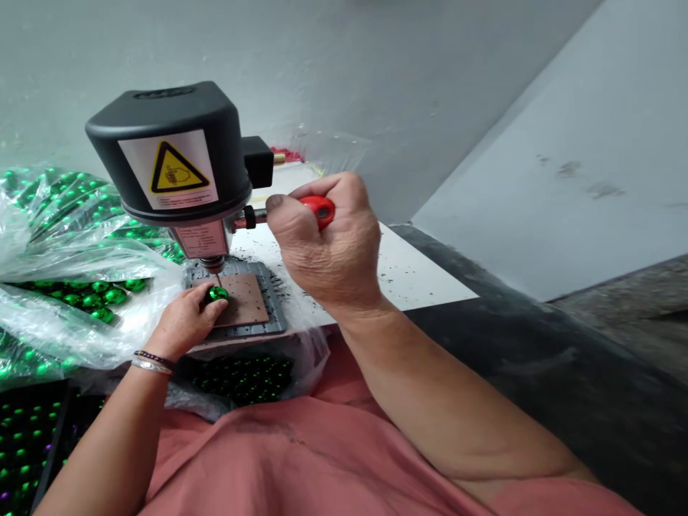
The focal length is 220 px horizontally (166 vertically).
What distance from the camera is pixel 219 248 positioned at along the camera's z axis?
0.18 meters

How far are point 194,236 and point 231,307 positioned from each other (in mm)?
202

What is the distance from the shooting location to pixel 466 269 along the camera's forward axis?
1.56m

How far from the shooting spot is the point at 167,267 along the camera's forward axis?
0.26 m

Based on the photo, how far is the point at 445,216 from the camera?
1620mm

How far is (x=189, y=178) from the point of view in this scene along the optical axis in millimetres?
93

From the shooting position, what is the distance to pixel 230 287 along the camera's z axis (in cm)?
33.2

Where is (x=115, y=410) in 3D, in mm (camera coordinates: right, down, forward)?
(-188, 187, 137)

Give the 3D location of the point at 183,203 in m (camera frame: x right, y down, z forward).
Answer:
(-0.080, -0.040, 0.100)

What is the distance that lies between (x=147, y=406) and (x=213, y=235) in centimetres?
22.2

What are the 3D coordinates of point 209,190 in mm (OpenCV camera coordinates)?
(-66, -49, 106)

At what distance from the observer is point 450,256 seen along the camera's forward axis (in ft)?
5.32

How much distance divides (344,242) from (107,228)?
16.56 inches

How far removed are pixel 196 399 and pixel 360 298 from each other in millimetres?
418

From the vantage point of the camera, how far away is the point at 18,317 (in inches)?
5.37

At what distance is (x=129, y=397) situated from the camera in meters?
0.15

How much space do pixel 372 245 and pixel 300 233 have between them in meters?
0.04
